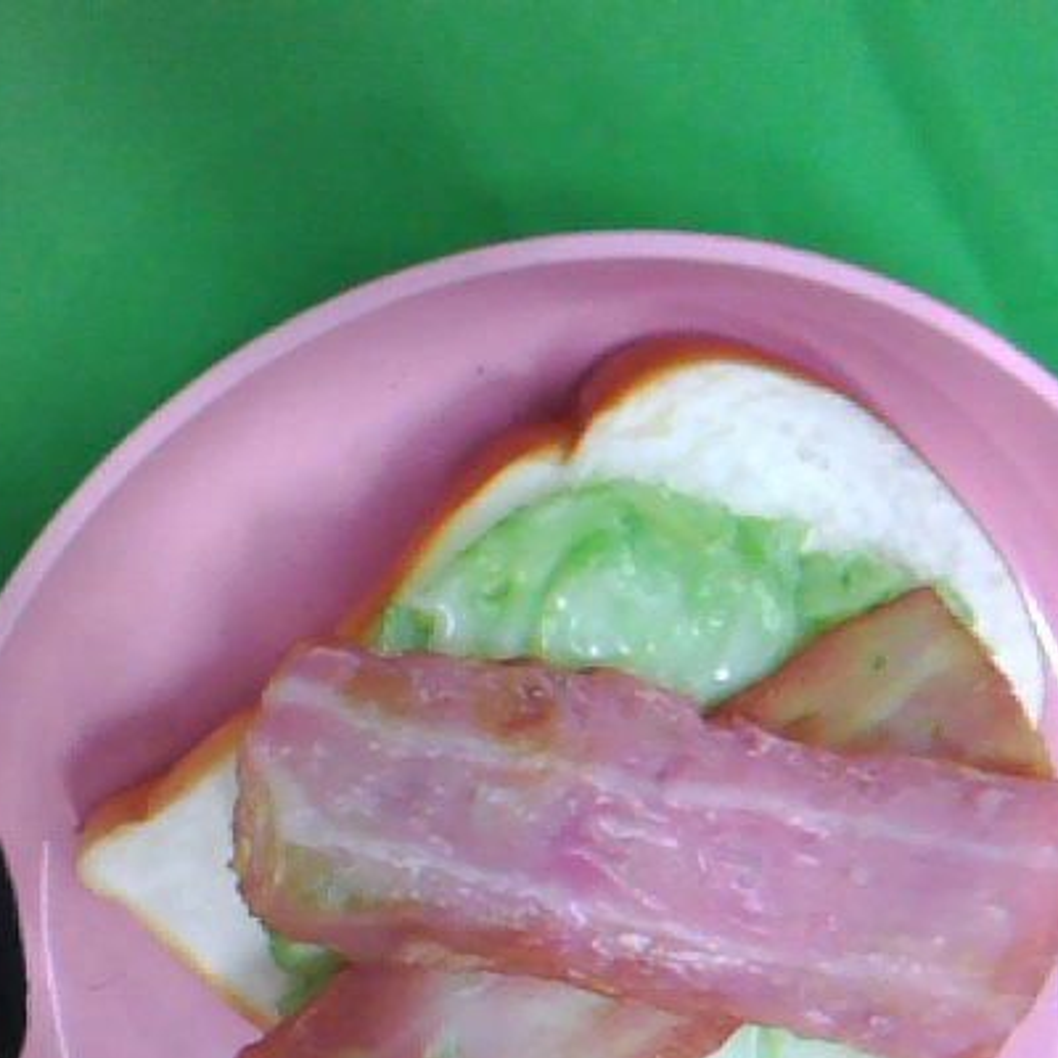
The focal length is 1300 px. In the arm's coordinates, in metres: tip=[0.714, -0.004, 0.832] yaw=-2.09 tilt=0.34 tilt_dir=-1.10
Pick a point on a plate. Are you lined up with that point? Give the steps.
Plate: pixel (252, 503)
Where the gripper would land: (447, 766)
Gap right in the picture ≈ -0.027 m
Gap up in the picture ≈ 0.037 m
Picture right, in the arm's axes = (cos(yaw), sin(yaw)) = (cos(-2.09), sin(-2.09)) = (-0.496, -0.868)
Picture up, in the arm's axes = (-sin(yaw), cos(yaw)) = (0.868, -0.496)
Move = gap right · picture right + gap up · picture up = -0.027 · (-0.496, -0.868) + 0.037 · (0.868, -0.496) = (0.046, 0.005) m
Target = tip + move = (0.714, -0.004) + (0.046, 0.005) = (0.760, 0.001) m
Length of the move = √(0.046² + 0.005²) = 0.046 m
Lined up (within 0.02 m)? 0.046 ≥ 0.02, so no
